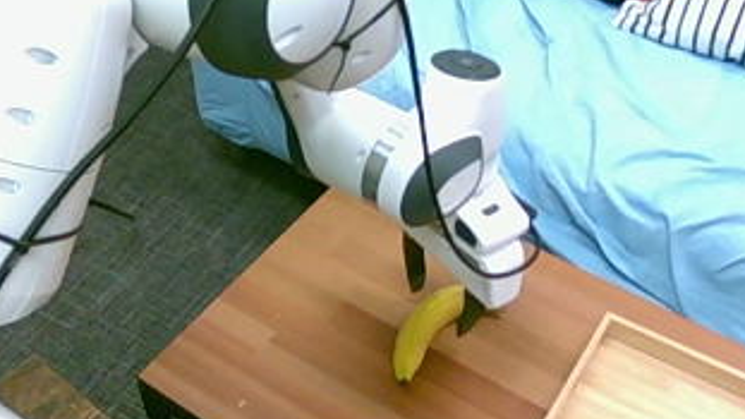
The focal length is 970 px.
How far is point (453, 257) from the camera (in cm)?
104.7
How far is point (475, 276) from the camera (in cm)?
102.5
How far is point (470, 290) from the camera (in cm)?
106.0
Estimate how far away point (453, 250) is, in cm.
104.1
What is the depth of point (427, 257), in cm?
114.8
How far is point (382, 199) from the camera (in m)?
0.889
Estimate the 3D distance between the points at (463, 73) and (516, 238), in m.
0.196
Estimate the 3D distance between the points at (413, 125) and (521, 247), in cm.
19.8
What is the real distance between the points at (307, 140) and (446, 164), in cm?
13.3
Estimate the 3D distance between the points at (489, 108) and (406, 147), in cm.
9.6
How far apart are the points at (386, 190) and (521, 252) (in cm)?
19.3
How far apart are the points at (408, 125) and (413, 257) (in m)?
0.288
